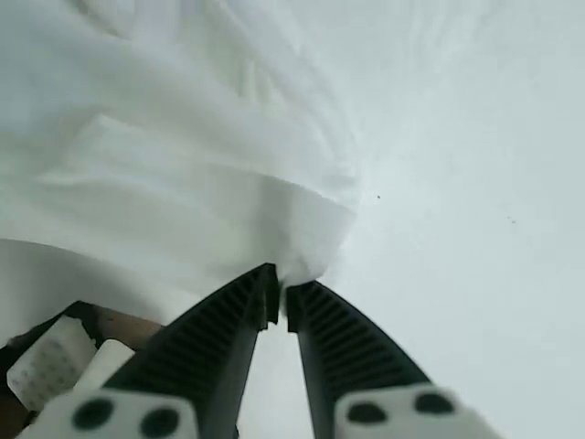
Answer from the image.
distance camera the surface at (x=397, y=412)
Maybe 2.9 inches.
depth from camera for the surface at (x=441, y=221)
6.8 inches.
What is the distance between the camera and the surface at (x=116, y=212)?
6.6 inches.
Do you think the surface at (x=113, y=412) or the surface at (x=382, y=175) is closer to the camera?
The surface at (x=113, y=412) is nearer the lens.
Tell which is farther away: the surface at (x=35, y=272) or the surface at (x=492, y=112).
The surface at (x=35, y=272).
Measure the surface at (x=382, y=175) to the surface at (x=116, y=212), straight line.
That's roughly 4.3 inches.
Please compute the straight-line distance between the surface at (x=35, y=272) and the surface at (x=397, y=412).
It comes to 7.8 inches.
